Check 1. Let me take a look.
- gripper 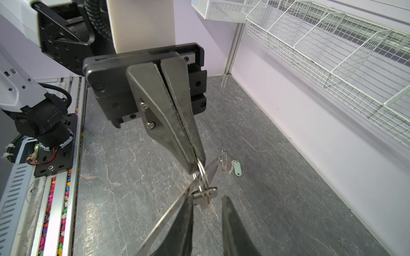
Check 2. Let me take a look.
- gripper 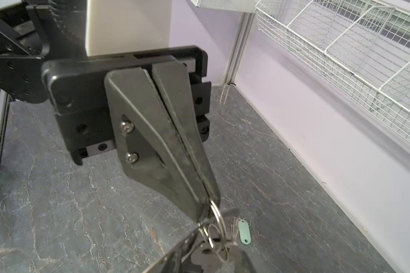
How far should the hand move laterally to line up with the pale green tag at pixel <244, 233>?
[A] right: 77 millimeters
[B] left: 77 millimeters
[A] right: 77 millimeters
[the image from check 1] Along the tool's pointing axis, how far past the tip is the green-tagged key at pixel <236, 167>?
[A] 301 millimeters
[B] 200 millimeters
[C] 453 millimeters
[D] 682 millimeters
[A] 301 millimeters
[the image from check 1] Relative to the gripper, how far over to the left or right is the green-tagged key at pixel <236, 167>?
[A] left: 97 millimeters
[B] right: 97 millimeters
[B] right: 97 millimeters
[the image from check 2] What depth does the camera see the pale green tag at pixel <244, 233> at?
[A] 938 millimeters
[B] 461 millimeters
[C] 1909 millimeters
[B] 461 millimeters
